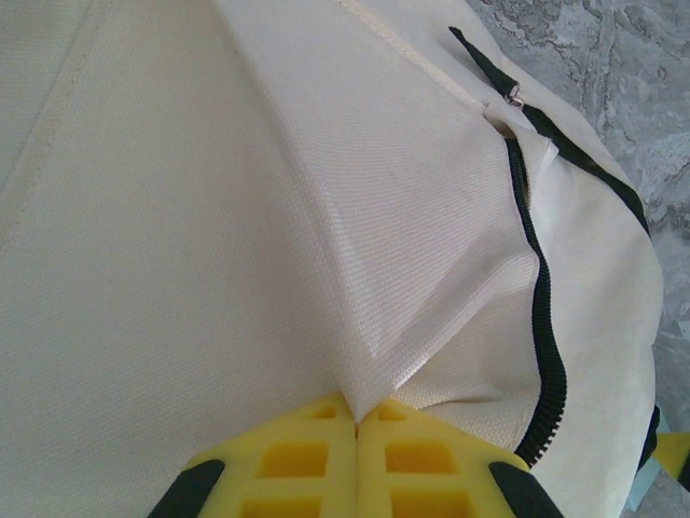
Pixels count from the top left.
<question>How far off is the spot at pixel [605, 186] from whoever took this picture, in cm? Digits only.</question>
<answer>26.7</answer>
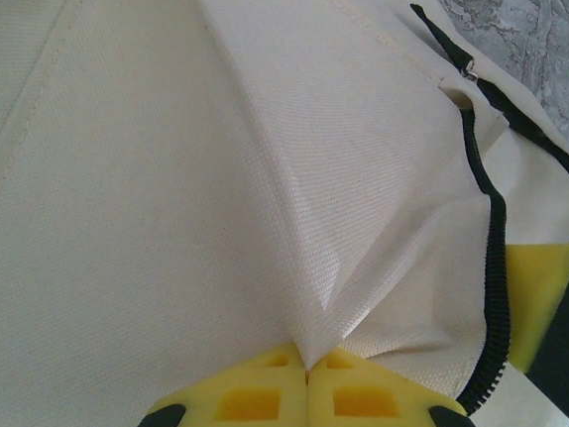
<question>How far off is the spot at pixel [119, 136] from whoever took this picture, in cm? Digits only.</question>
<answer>13.3</answer>
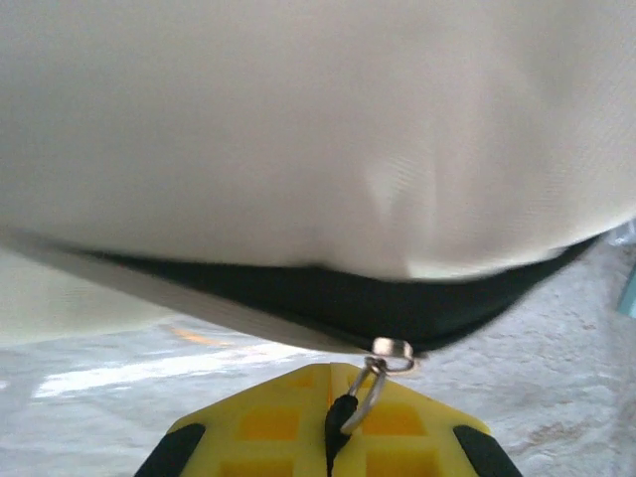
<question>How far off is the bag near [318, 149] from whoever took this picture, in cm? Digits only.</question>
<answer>13.3</answer>
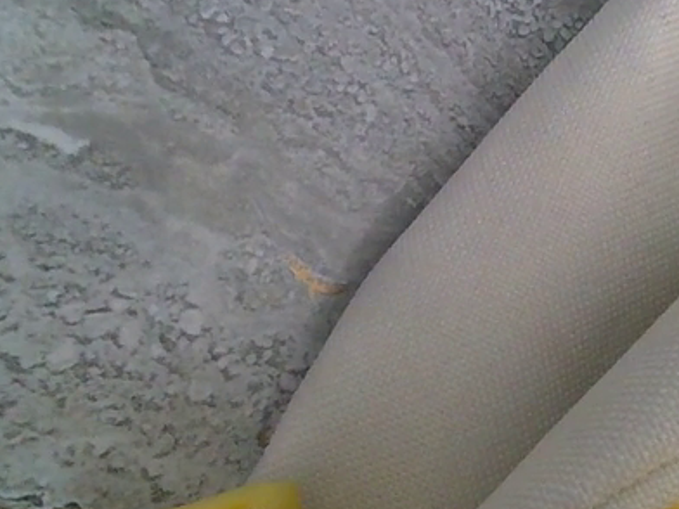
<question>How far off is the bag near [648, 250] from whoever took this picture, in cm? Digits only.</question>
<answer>9.7</answer>
